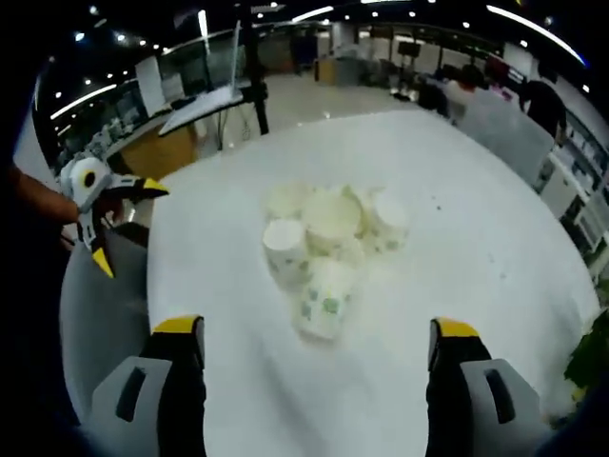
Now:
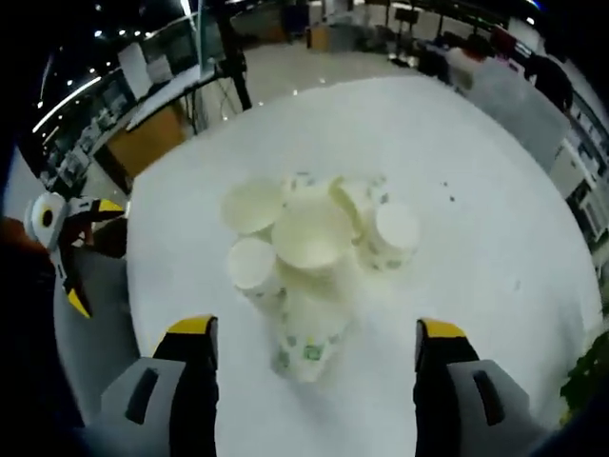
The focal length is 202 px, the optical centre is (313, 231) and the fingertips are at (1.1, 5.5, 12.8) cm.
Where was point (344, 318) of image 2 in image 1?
[353, 284]
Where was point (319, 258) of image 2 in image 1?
[337, 232]
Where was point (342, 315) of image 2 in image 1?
[353, 277]
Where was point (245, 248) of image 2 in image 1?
[278, 223]
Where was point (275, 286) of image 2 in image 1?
[300, 256]
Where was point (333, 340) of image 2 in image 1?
[347, 298]
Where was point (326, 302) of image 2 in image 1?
[342, 265]
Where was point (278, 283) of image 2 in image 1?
[303, 254]
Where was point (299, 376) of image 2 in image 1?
[319, 328]
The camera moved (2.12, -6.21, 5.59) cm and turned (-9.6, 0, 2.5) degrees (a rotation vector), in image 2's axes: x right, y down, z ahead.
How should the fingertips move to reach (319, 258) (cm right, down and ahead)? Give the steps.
Match in image 1: (337, 232)
Lens distortion: small
Corrected for the turn = (337, 232) rotated by (9.6, 0, -2.5) degrees = (337, 197)
Parallax in y = 197 - 258 = -61 px
Pixels from centre = 197 - 231 = -34 px
Depth = (focal length · move down - pixels from centre · move ahead) / parallax = (202 · (-6.21) - (-34) · 5.59) / (-61) = (-1254.42 - (-190.06)) / (-61) = -1064.36 / (-61) = 17.4 cm
Right of the camera = (x - centre x) · depth / focal length = (319 - 313) · 17.4 / 202 = 0.5 cm
Down from the camera = (y - centre y) · depth / focal length = (258 - 231) · 17.4 / 202 = 2.3 cm
From the fingertips = (right, down, depth) - fingertips = (0.5, 2.3, 17.4) - (1.1, 5.5, 12.8) = (-0.6, -3.2, 4.6) cm
Between the fingers? no
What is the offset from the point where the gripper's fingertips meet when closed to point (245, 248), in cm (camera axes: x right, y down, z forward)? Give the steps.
Match in image 1: (278, 223)
Lens distortion: small
Corrected for the turn = (278, 223) rotated by (9.6, 0, -2.5) degrees = (276, 190)
Parallax in y = 190 - 248 = -58 px
Pixels from centre = 190 - 231 = -41 px
Depth = (focal length · move down - pixels from centre · move ahead) / parallax = (202 · (-6.21) - (-41) · 5.59) / (-58) = (-1254.42 - (-229.19)) / (-58) = -1025.23 / (-58) = 17.7 cm
Right of the camera ≈ -6.2 cm
Down from the camera ≈ 1.6 cm
From the fingertips = (right, down, depth) - fingertips = (-6.2, 1.6, 17.7) - (1.1, 5.5, 12.8) = (-7.3, -3.9, 4.9) cm
Between the fingers? no
